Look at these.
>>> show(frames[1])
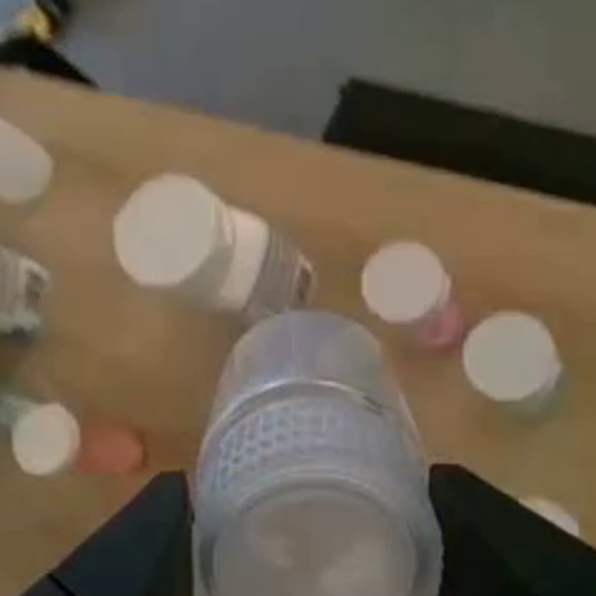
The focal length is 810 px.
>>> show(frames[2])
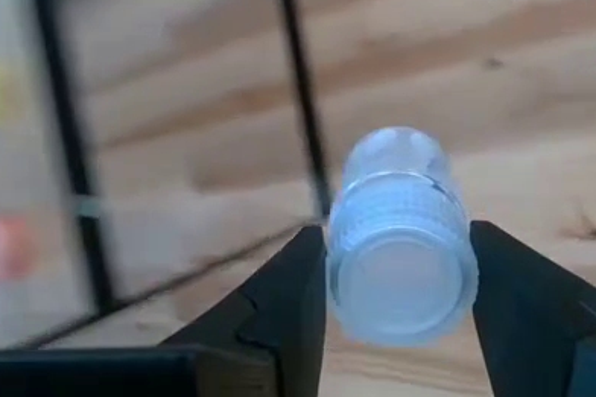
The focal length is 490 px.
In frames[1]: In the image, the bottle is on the left.
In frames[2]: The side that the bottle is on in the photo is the right.
